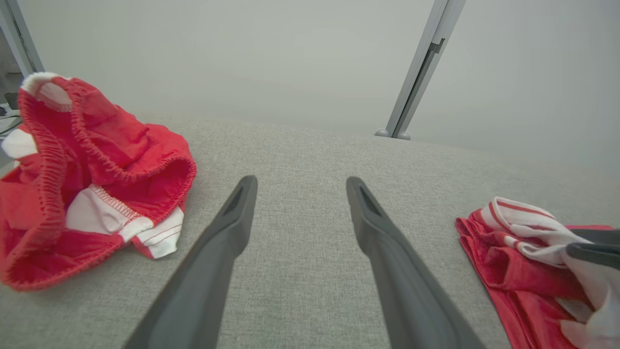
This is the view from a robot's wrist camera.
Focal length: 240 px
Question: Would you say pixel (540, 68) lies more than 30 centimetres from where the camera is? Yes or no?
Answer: yes

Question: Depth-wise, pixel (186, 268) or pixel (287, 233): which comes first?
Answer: pixel (186, 268)

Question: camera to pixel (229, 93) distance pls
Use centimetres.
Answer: 64.1 centimetres

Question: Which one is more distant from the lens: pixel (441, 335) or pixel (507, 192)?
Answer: pixel (507, 192)

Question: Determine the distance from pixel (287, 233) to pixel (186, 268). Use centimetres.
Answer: 15.1 centimetres

